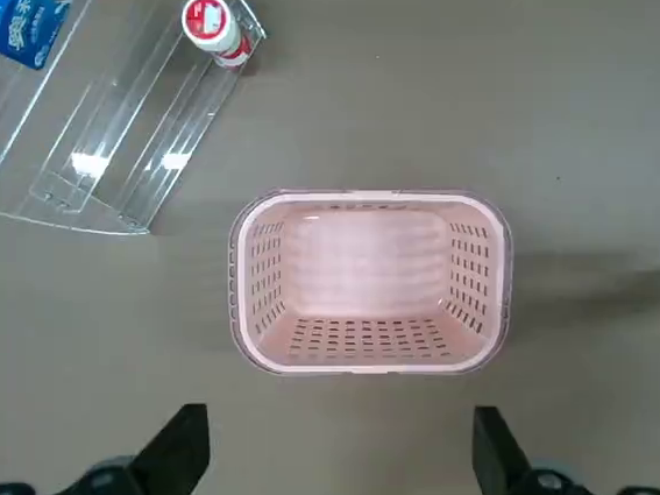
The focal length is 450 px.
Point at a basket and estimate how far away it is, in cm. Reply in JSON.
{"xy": [371, 197], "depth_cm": 47.5}
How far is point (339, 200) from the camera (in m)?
0.476
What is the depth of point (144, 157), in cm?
61.4
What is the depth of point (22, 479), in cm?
67.4
